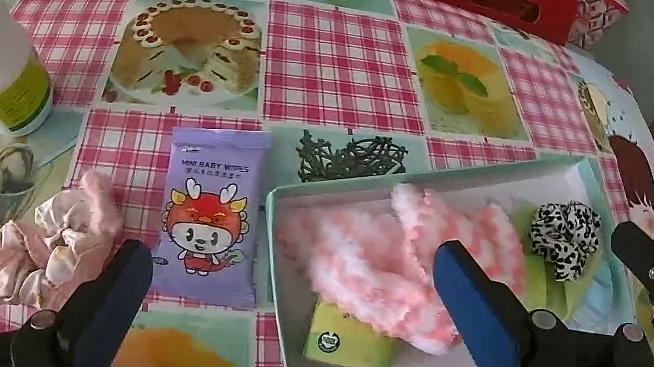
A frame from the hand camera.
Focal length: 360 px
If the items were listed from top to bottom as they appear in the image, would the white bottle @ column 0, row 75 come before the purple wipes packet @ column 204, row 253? Yes.
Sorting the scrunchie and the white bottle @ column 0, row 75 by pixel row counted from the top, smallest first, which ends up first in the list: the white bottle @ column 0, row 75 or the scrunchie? The white bottle.
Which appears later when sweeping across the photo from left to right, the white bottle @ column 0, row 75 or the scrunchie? The scrunchie.
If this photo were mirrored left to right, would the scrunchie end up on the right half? No.
